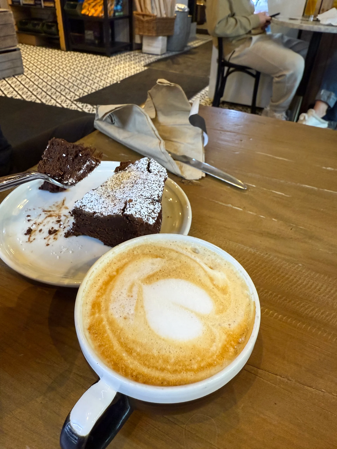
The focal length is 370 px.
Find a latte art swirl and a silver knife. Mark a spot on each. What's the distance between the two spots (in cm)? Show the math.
Latte art swirl: at (167, 313), depth ≈ 22.0 cm
Silver knife: at (209, 170), depth ≈ 38.3 cm
Gap in the image plane ≈ 11.6 cm
Depth gap = 38.3 - 22.0 = 16.3 cm
Total distance = sqrt(gap in the image plane^2 + depth gap^2) = sqrt(11.6^2 + 16.3^2) = 20.0 cm
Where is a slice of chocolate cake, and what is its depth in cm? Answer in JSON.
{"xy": [122, 204], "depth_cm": 29.3}
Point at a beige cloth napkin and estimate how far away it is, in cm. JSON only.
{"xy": [156, 128], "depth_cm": 44.6}
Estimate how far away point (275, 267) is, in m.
0.29
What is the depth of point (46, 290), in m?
0.27
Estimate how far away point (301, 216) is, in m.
0.34
